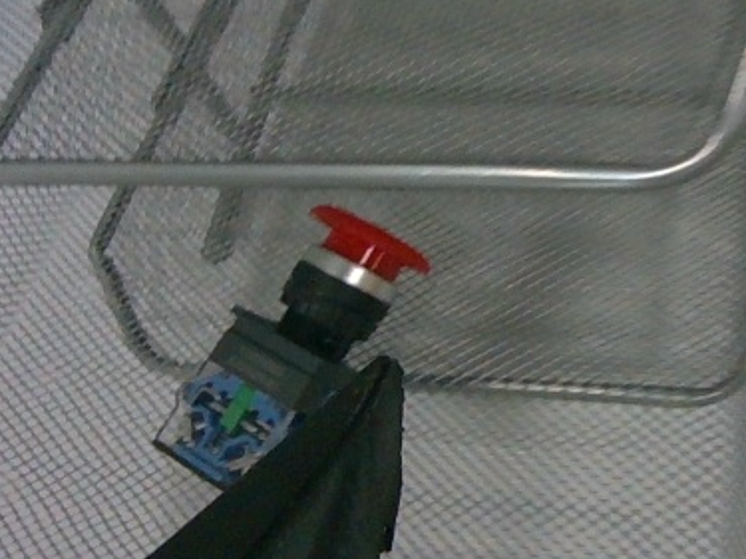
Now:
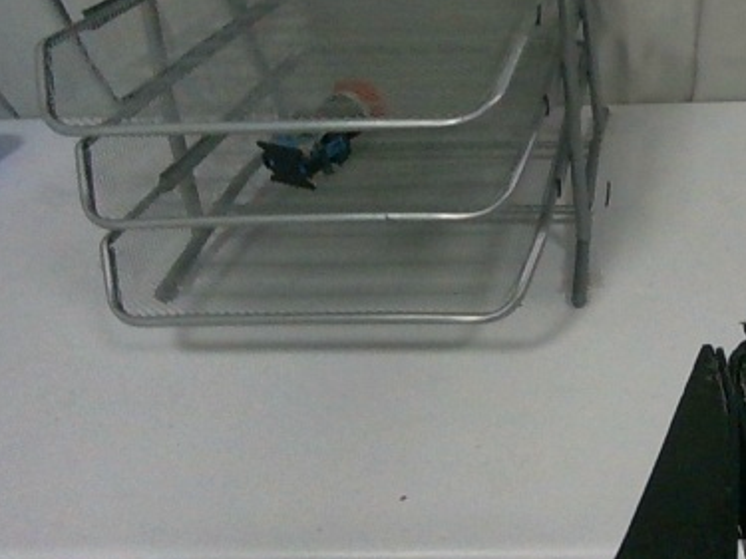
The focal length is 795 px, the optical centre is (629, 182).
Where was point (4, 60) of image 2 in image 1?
out of view
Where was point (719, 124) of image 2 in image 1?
out of view
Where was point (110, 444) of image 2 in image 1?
hidden
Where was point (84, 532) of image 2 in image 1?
out of view
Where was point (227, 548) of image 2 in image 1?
out of view
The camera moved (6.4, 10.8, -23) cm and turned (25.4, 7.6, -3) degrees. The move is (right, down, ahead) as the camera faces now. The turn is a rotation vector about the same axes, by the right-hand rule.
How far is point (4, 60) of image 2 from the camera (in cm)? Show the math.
Match in image 1: out of view, so can't triangulate
Depth by eye ~ 75.1 cm
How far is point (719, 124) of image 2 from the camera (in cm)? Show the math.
Match in image 1: out of view, so can't triangulate
Depth by eye ~ 73.6 cm
